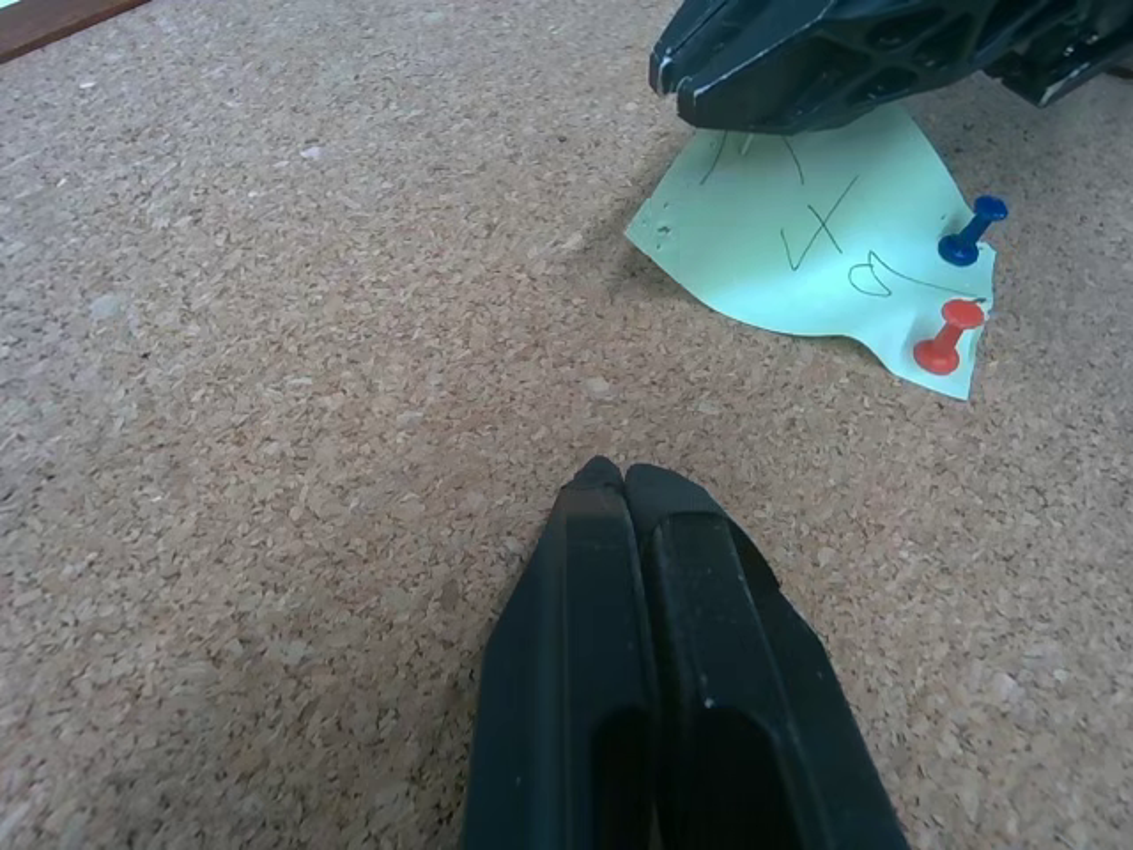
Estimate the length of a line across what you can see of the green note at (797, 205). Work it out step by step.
Real size ≈ 6.9 cm
Edges: (675, 162), (991, 275)
Size in pixels = √((991 - 675)² + (275 - 162)²) = 336 px
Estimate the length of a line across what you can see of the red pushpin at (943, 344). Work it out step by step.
Real size ≈ 1.4 cm
Edges: (926, 369), (974, 303)
Size in pixels = √((974 - 926)² + (369 - 303)²) = 82 px
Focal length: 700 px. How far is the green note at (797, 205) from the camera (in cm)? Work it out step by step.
Depth = focal length × real size / size in pixels = 700 × 6.9 / 336 = 14.4 cm
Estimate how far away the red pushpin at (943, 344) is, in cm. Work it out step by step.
Depth = focal length × real size / size in pixels = 700 × 1.4 / 82 = 12.0 cm
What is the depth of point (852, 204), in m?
0.142
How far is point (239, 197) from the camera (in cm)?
14.0
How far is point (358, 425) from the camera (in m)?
0.111
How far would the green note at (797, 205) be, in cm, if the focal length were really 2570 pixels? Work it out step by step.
Depth = focal length × real size / size in pixels = 2570 × 6.9 / 336 = 52.8 cm
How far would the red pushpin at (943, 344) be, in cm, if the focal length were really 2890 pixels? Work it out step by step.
Depth = focal length × real size / size in pixels = 2890 × 1.4 / 82 = 49.3 cm
